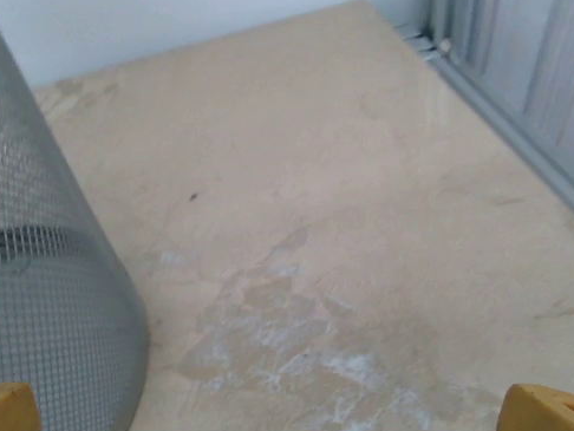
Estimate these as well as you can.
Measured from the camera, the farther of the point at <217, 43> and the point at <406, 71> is the point at <217, 43>.
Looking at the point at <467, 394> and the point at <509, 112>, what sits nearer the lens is the point at <467, 394>.
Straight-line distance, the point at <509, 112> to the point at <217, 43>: 295 millimetres.
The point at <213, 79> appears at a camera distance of 448 millimetres.
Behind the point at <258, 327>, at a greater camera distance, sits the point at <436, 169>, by 69 millimetres.
